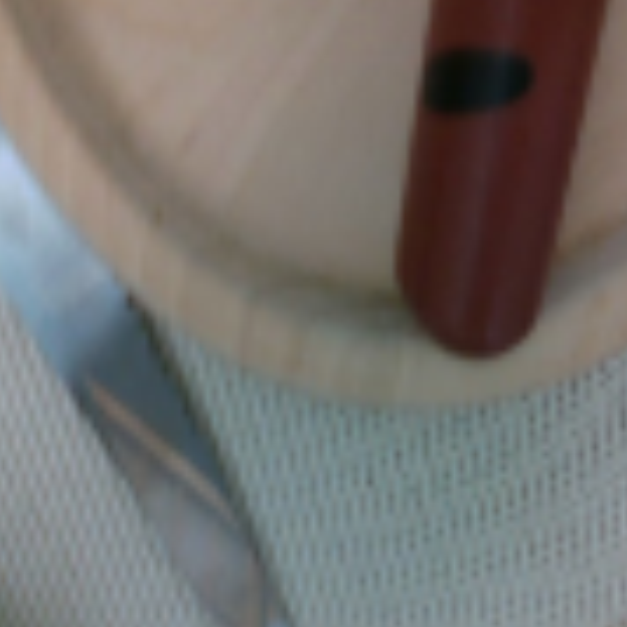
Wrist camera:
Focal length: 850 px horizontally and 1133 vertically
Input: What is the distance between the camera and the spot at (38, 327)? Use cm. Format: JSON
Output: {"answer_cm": 14.7}
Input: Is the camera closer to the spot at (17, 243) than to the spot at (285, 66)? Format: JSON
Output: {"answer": false}
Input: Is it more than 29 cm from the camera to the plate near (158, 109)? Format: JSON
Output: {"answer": false}
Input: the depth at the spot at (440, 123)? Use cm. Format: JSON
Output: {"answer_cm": 10.6}
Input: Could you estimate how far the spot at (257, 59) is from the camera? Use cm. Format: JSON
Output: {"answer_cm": 11.9}
